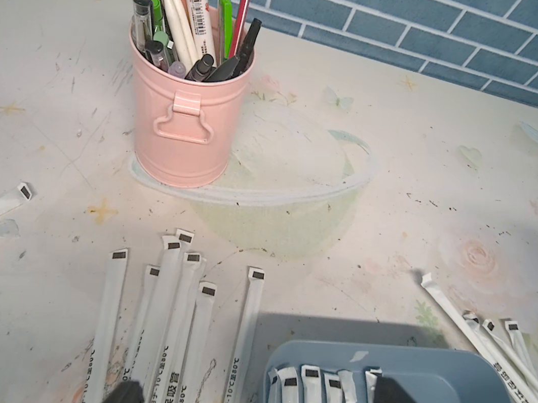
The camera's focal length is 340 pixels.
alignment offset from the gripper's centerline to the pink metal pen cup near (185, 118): left 5cm / up 2cm
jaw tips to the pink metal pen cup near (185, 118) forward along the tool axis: 19cm
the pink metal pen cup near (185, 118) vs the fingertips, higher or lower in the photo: higher
